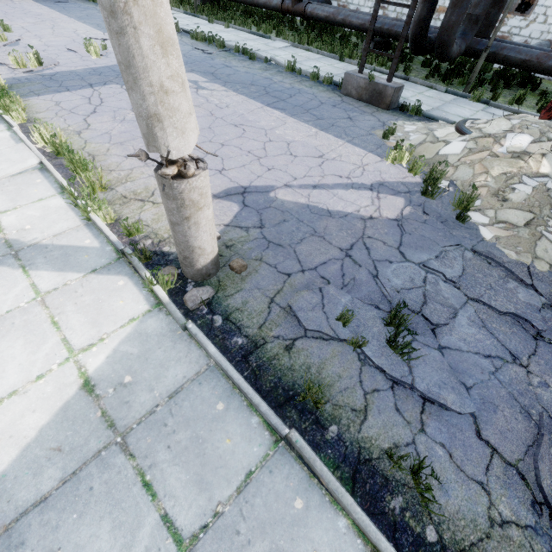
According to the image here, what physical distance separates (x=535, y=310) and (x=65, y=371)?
5.44 meters

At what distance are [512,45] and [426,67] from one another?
307cm

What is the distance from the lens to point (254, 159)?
571 cm

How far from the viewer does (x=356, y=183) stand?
541 cm

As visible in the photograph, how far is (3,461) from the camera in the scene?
2.22 meters

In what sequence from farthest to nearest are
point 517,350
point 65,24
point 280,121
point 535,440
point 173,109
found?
point 65,24 > point 280,121 > point 517,350 > point 535,440 > point 173,109

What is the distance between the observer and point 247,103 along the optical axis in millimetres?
7777

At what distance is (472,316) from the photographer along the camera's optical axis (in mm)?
3496

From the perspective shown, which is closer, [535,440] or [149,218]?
[535,440]

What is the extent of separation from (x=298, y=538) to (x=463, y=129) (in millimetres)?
7331

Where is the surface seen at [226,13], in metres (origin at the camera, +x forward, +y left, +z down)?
(15.67, 2.82, -14.91)

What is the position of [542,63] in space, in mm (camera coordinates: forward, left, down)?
(9359, -9052, -7210)

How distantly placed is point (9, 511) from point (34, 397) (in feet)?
2.76

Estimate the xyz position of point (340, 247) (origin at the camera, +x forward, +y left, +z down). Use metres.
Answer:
(4.16, -0.97, -0.42)

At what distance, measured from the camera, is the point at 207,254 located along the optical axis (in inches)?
129

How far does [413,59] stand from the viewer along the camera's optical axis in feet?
43.3

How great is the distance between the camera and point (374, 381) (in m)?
2.86

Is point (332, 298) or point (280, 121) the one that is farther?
point (280, 121)

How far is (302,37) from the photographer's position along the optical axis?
1297cm

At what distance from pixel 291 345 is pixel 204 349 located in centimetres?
93

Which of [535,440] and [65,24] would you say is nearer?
[535,440]

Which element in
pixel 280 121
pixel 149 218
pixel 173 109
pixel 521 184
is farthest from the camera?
pixel 280 121

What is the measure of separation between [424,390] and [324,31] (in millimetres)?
17593
